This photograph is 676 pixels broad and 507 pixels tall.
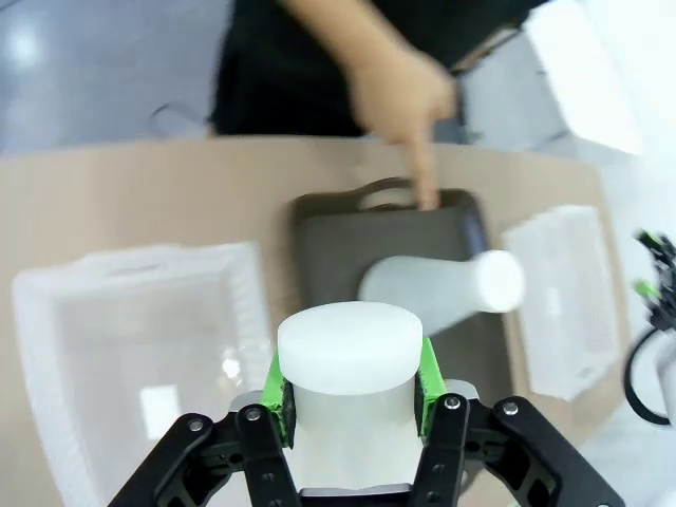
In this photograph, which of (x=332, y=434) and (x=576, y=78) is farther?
(x=576, y=78)

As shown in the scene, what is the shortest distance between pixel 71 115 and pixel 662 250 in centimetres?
165.3

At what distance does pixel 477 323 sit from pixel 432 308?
0.642 feet

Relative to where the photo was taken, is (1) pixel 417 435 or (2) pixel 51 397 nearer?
(1) pixel 417 435

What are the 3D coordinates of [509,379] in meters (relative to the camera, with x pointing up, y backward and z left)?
(-0.173, -0.492, -0.246)

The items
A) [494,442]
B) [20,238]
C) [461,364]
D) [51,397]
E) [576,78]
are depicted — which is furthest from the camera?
[576,78]

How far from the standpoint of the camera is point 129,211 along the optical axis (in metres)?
0.347

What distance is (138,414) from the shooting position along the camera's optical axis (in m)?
0.314

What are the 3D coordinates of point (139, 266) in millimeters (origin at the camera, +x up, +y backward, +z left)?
(-6, -276, 157)

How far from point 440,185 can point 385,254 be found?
146 mm

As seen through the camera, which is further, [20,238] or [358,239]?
[358,239]

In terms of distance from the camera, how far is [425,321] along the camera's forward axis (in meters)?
0.362

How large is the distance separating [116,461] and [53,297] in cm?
16.9

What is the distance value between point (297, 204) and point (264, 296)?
0.102 metres

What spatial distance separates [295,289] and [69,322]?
0.239 m

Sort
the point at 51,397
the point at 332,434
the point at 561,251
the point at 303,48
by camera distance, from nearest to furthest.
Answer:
1. the point at 332,434
2. the point at 51,397
3. the point at 303,48
4. the point at 561,251

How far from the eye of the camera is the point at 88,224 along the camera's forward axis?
12.87 inches

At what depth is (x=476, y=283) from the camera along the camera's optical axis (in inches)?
11.65

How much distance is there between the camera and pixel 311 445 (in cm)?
12.3

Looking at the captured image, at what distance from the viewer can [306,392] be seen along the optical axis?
0.390ft

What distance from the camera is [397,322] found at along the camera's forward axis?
0.434ft

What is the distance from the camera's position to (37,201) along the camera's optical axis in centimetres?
30.5

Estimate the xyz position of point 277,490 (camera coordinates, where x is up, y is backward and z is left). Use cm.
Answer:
(-5.3, -7.6, 1.4)
